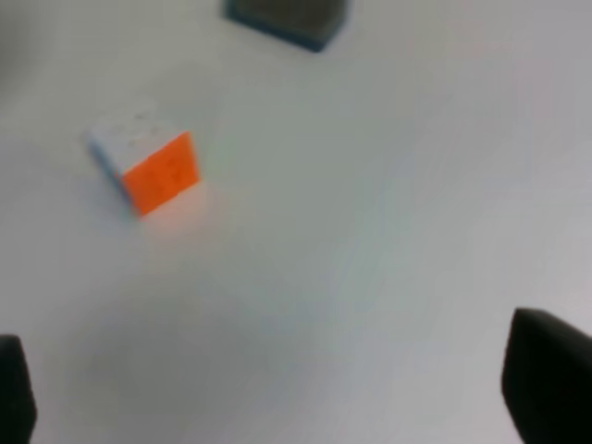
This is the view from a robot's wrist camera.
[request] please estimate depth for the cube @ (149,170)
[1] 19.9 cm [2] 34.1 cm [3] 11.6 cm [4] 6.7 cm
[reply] 2
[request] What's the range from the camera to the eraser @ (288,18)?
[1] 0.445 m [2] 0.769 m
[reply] 1
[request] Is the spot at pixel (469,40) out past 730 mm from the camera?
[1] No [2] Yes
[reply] 1
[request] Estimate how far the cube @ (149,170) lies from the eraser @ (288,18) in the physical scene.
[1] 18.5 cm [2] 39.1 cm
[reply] 1
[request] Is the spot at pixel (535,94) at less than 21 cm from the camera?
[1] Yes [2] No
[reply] 2
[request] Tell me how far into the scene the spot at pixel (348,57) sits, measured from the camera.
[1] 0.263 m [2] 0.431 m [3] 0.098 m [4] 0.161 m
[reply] 2
